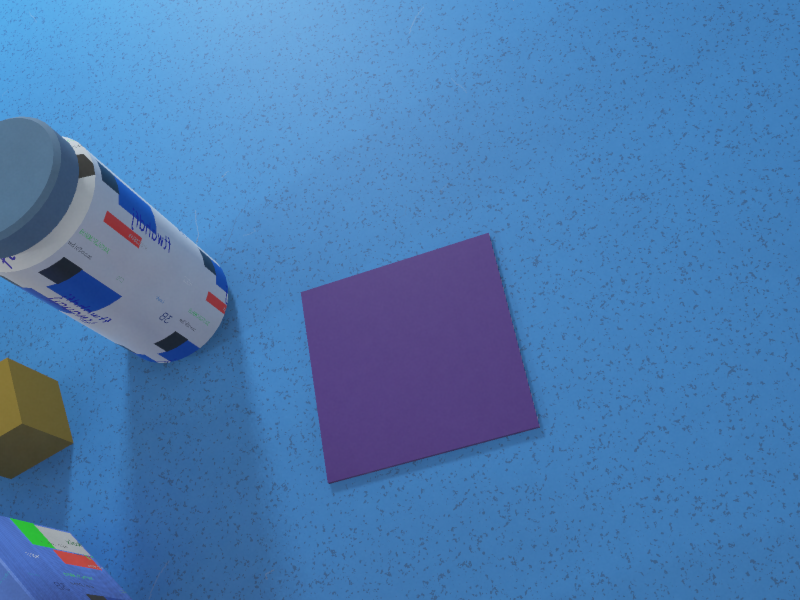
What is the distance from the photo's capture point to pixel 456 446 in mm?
381

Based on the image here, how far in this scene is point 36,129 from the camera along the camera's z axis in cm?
34.1

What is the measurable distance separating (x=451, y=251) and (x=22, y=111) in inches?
12.55

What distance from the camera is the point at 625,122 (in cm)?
42.1

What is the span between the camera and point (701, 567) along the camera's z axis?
335 mm

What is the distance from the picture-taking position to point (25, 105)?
1.839 feet

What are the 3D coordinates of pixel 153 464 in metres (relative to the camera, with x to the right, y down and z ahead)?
(-0.122, 0.081, 0.427)

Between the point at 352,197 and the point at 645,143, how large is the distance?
0.149 meters

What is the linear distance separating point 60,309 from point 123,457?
0.092m

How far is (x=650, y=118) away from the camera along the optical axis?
0.417 metres

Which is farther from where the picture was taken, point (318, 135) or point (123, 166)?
point (123, 166)

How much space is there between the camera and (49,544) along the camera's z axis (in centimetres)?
39.2

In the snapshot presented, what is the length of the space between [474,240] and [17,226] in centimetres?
20.3

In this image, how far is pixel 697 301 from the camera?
37.6 cm

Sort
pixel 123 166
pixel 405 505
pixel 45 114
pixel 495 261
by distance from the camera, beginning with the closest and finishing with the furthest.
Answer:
1. pixel 405 505
2. pixel 495 261
3. pixel 123 166
4. pixel 45 114

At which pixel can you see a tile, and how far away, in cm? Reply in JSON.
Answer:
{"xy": [415, 360], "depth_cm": 40.3}

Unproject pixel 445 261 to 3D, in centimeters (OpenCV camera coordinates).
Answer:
(2.2, -1.9, 41.9)

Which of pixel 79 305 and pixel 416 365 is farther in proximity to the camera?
pixel 416 365
